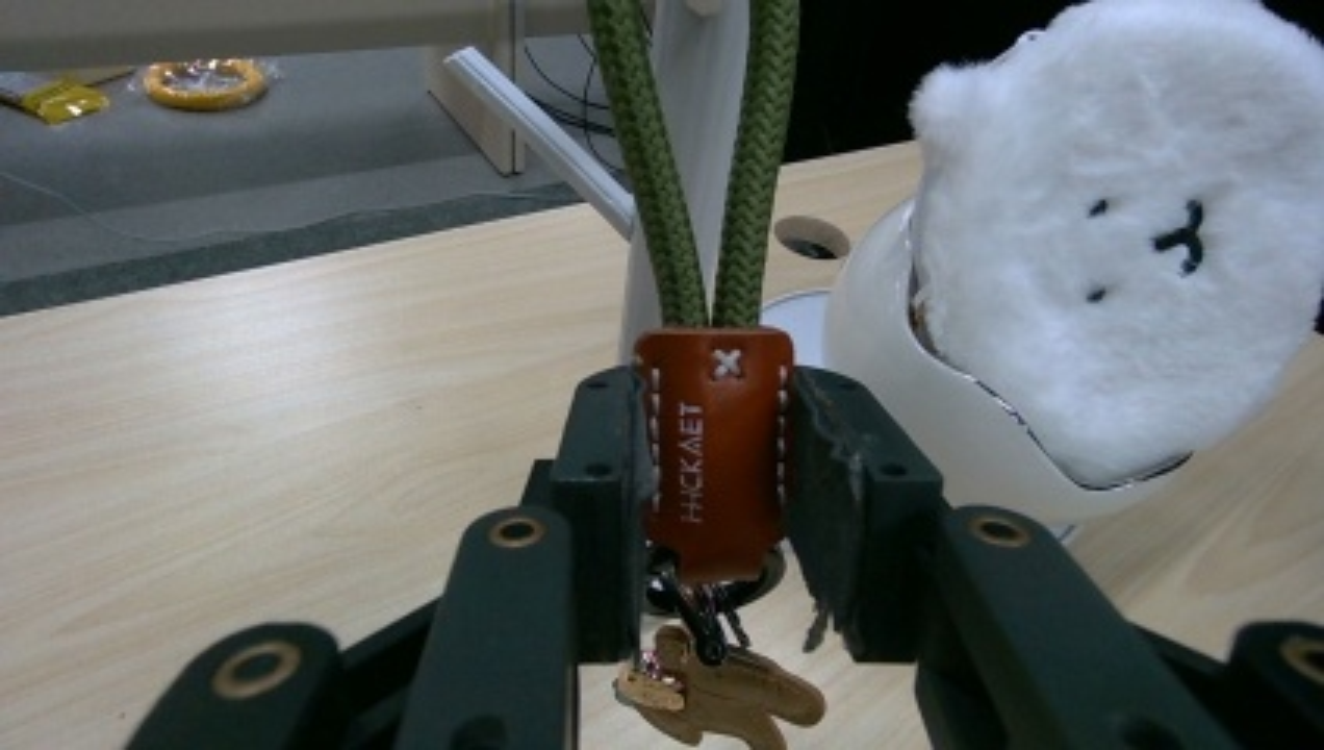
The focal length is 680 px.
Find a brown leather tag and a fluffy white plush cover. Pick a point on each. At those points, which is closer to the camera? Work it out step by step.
Brown leather tag: pixel (713, 370), depth ≈ 9.2 cm
Fluffy white plush cover: pixel (1131, 132), depth ≈ 19.4 cm
Compare the depths: 9.2 < 19.4
Answer: brown leather tag
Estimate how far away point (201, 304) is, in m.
0.31
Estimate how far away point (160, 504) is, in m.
0.23
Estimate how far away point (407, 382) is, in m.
0.29
